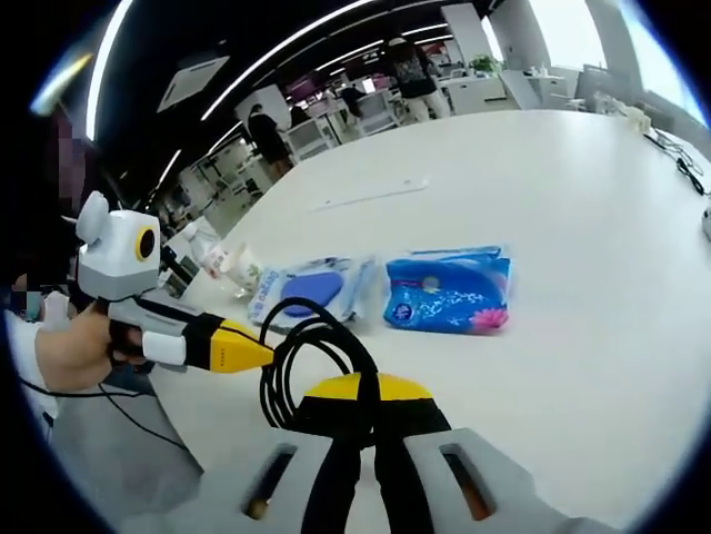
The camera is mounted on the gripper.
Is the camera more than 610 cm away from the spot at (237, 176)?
nope
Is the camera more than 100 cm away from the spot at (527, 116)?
nope
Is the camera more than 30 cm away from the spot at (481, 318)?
nope
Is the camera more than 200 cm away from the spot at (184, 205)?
yep
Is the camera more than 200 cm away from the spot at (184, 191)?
yep
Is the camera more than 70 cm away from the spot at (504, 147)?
nope
